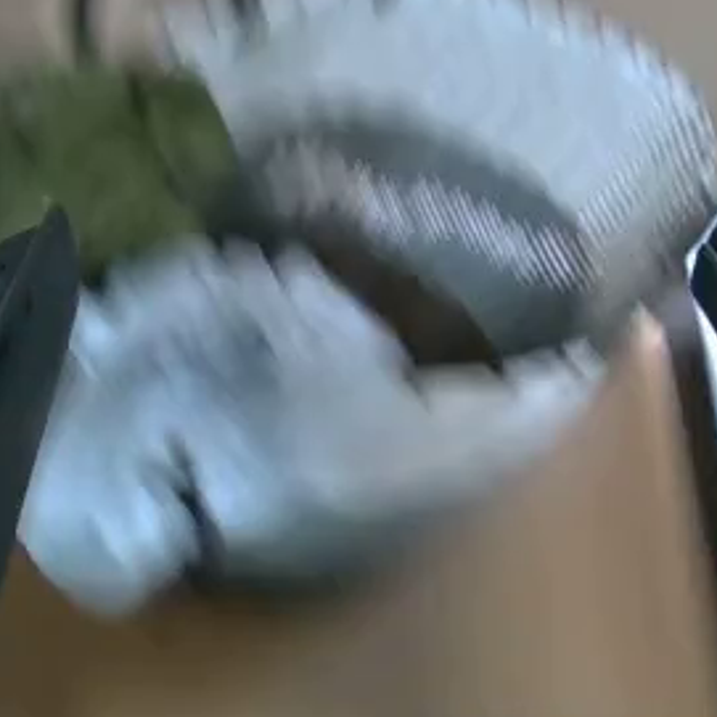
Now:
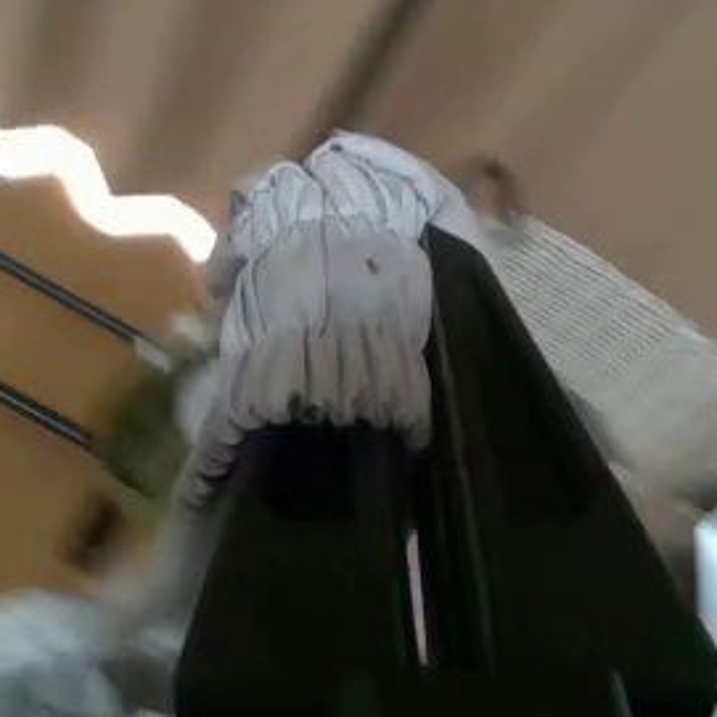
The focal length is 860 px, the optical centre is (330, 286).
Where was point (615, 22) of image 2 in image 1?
out of view
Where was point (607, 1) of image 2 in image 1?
out of view
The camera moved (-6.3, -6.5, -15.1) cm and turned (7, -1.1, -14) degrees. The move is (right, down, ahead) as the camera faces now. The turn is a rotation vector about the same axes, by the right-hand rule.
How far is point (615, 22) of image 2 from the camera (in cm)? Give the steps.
Match in image 1: out of view, so can't triangulate
Estimated depth ≈ 88.6 cm
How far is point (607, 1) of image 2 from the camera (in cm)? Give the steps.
Match in image 1: out of view, so can't triangulate
Estimated depth ≈ 87.1 cm
